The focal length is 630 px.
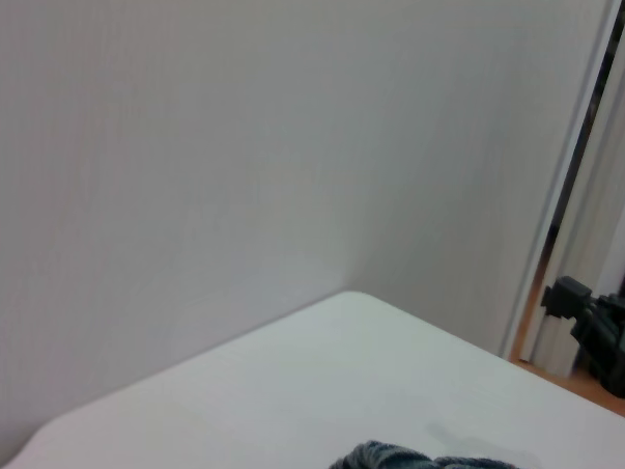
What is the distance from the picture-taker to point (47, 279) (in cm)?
39.8

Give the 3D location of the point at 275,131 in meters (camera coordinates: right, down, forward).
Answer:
(-0.030, -0.084, 0.513)

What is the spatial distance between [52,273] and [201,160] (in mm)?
131

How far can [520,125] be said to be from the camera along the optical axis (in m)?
0.921

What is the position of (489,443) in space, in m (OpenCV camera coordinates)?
(0.138, 0.163, 0.497)

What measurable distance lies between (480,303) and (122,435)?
757 mm

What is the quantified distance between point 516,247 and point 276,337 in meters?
0.661

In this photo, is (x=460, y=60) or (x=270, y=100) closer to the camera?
(x=270, y=100)

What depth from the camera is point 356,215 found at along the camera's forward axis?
659mm

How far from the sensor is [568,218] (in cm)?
160.7

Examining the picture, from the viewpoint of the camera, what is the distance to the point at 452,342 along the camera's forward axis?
25.18 inches

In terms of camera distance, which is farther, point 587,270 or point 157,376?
point 587,270

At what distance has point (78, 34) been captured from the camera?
356 millimetres

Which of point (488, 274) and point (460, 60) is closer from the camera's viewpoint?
point (460, 60)

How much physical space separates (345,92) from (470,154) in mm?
308

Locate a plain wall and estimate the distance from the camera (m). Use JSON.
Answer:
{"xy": [238, 141], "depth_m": 0.485}

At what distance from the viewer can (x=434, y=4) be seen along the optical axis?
2.049ft

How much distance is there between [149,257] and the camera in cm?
45.8
